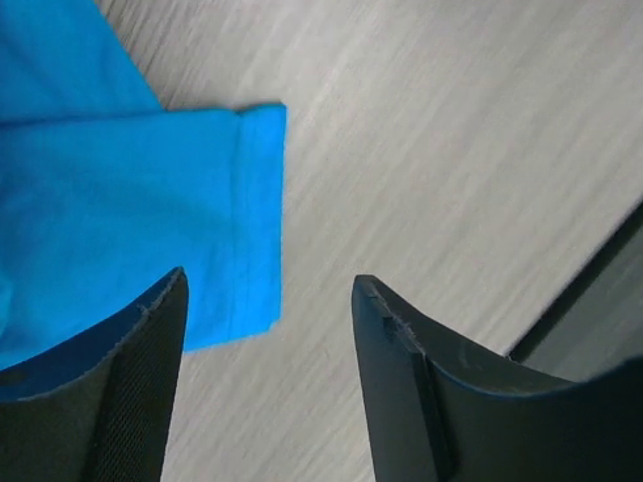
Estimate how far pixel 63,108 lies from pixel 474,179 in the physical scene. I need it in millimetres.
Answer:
Approx. 180 millimetres.
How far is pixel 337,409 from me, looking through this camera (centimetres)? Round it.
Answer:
Approx. 30 centimetres.
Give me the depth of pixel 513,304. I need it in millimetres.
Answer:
Approx. 306 millimetres.
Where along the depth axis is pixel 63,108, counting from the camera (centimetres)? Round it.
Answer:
Approx. 17 centimetres.
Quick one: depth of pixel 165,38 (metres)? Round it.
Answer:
Approx. 0.17 metres.
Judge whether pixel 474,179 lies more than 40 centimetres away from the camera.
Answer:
No.
